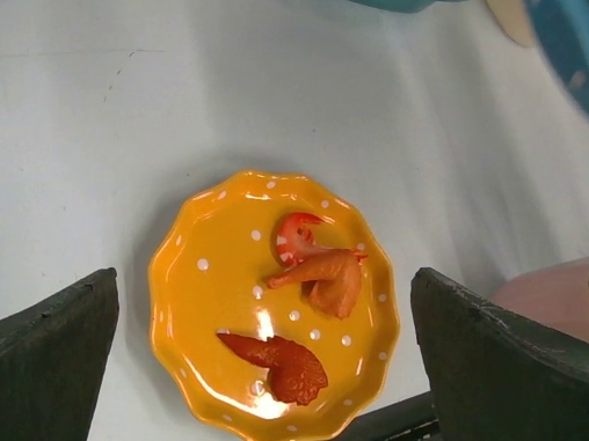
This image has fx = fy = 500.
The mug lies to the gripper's right.
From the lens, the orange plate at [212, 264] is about 0.36 m away.
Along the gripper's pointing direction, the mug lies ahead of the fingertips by 0.11 m.
